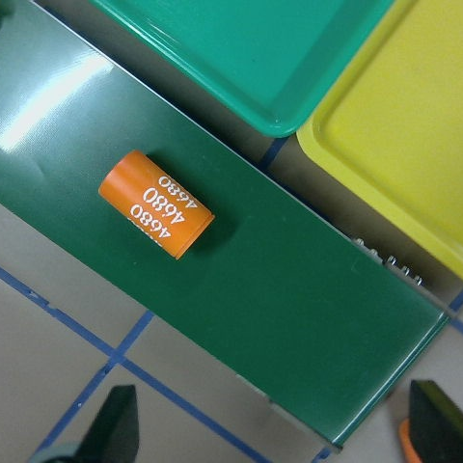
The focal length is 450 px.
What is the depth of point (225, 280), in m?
0.381
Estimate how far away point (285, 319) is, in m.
0.385
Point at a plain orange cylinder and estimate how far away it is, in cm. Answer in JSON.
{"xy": [137, 187], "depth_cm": 33.8}
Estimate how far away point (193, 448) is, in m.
0.478
